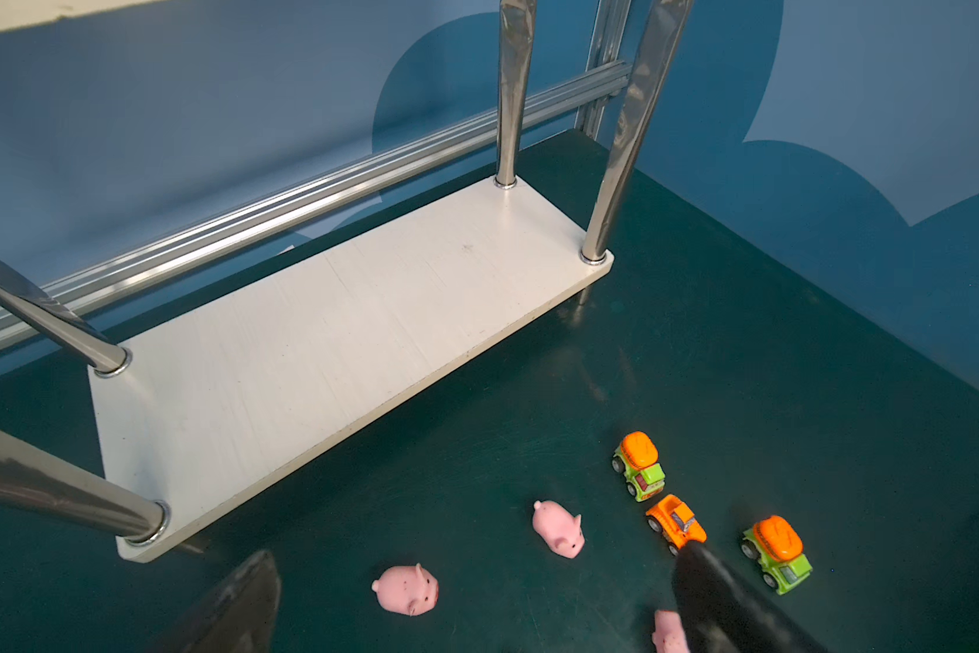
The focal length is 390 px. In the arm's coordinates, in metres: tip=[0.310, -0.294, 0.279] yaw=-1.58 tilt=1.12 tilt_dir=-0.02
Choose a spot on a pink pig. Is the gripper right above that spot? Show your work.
Pink pig: at (406, 589)
Going straight down, the gripper lands at: (461, 632)
Error right in the image ≈ -0.042 m
Error up in the image ≈ 0.025 m
Image right, in the arm's axes = (cos(yaw), sin(yaw)) = (cos(-1.58), sin(-1.58)) = (-0.009, -1.000)
Image up, in the arm's axes = (-sin(yaw), cos(yaw)) = (1.000, -0.009)
Move = error right * image right + error up * image up = -0.042 * (-0.009, -1.000) + 0.025 * (1.000, -0.009) = (0.025, 0.042) m
Goal = tip + move = (0.310, -0.294) + (0.025, 0.042) = (0.335, -0.252) m
Length of the move = sqrt(0.025^2 + 0.042^2) = 0.049 m
Lined up (within 0.02 m)? 0.049 >= 0.02, so no
